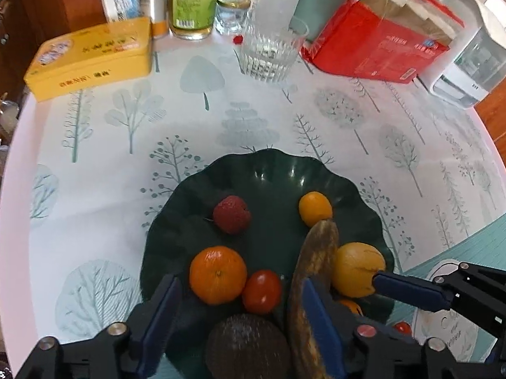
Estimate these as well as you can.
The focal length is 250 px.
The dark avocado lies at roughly 14.9 cm from the camera.
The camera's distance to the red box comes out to 26.4 cm.
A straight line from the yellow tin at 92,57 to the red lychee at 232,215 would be 26.6 cm long.
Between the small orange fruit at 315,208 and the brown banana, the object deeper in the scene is the small orange fruit.
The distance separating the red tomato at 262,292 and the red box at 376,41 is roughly 37.3 cm.
